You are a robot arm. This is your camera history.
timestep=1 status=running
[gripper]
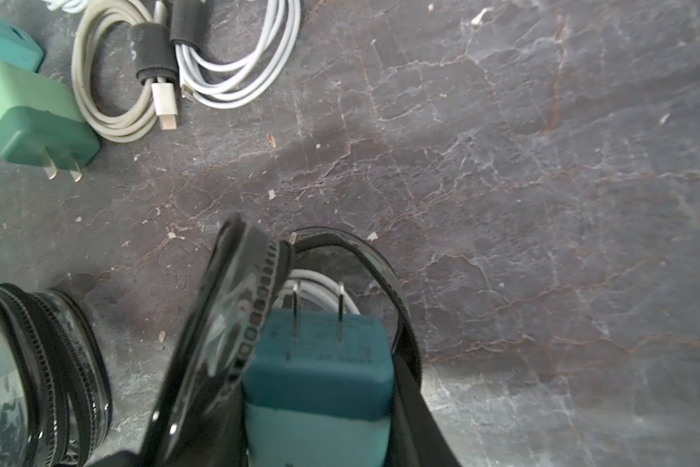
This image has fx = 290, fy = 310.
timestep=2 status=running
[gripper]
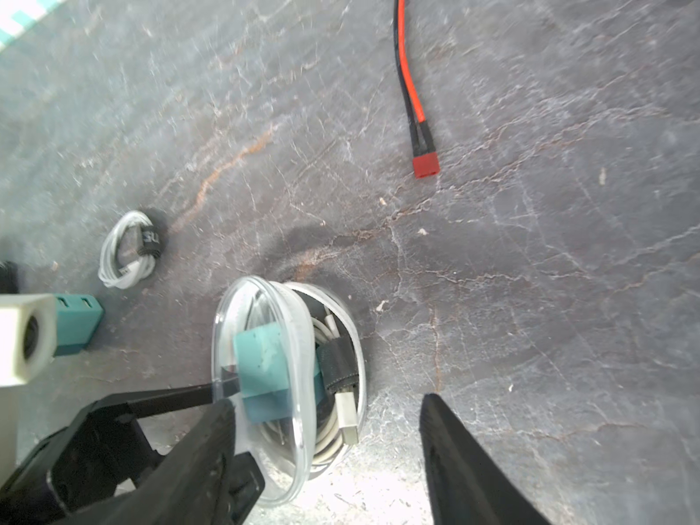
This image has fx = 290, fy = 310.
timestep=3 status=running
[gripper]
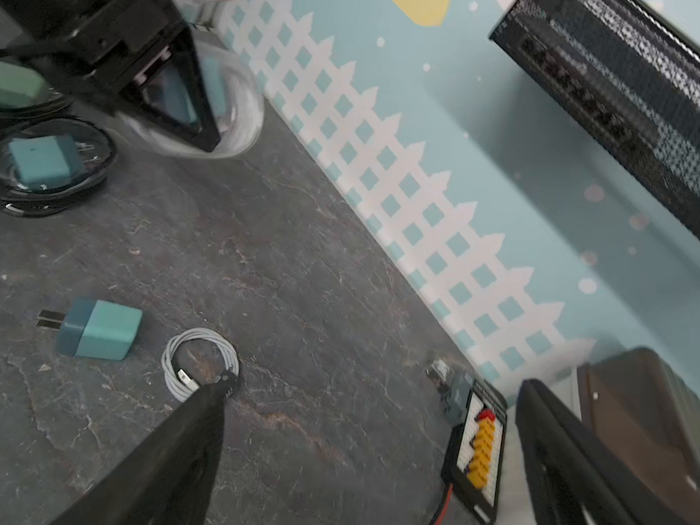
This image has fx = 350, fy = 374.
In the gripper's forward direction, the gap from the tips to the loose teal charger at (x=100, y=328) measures 5 inches.
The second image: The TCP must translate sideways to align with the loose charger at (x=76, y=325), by 8 inches to the left.
